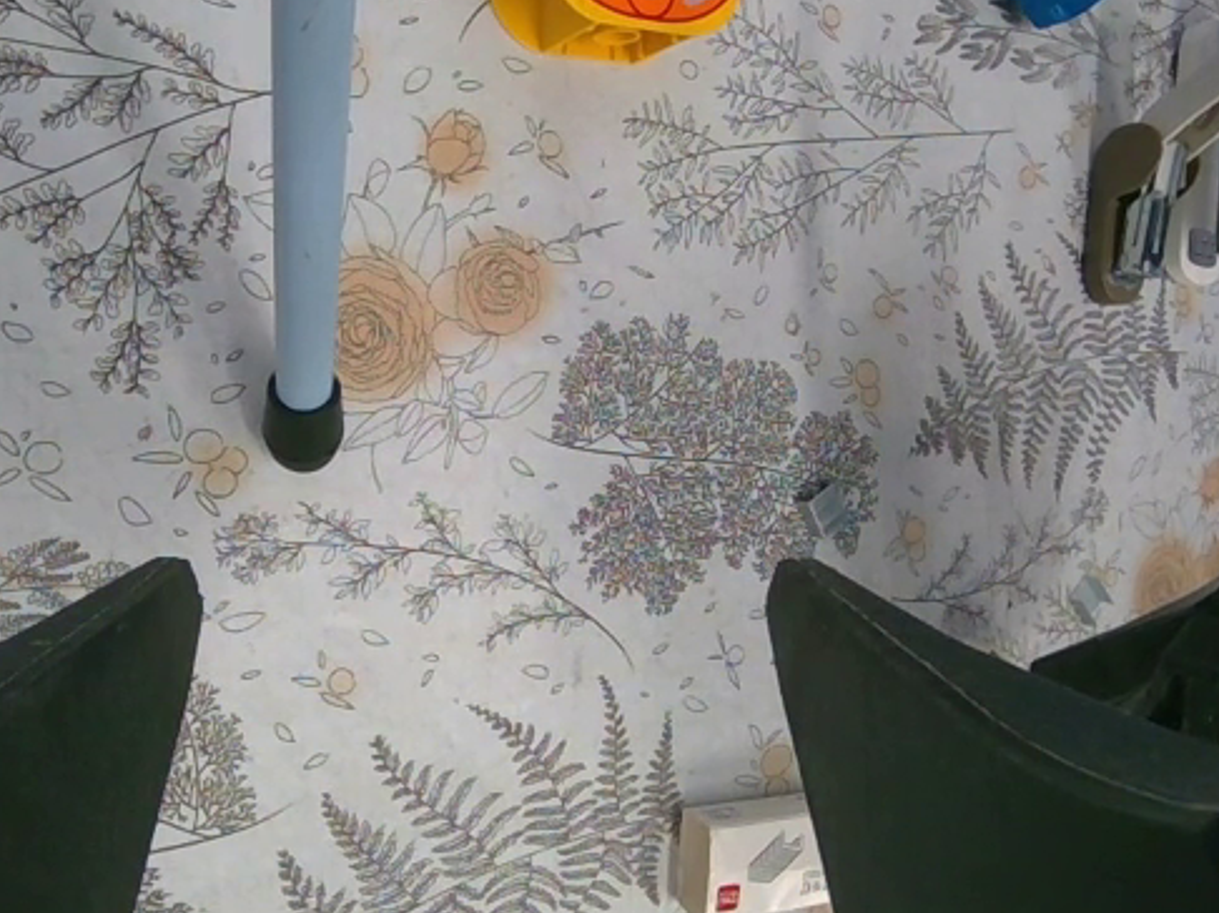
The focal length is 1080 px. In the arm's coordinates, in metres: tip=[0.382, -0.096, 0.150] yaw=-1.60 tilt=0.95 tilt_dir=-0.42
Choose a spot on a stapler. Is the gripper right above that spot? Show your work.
Stapler: at (1212, 176)
Spot straight below the gripper: (240, 497)
Offset right in the picture ≈ 0.365 m
Offset up in the picture ≈ 0.113 m
Picture right, in the arm's axes = (cos(yaw), sin(yaw)) = (cos(-1.60), sin(-1.60)) = (-0.029, -1.000)
Picture up, in the arm's axes = (-sin(yaw), cos(yaw)) = (1.000, -0.029)
Move = offset right × picture right + offset up × picture up = 0.365 × (-0.029, -1.000) + 0.113 × (1.000, -0.029) = (0.102, -0.368) m
Target = tip + move = (0.382, -0.096) + (0.102, -0.368) = (0.484, -0.464) m
Distance to move = √(0.102² + (-0.368)²) = 0.382 m
Lined up (within 0.02 m)? 0.382 ≥ 0.02, so no
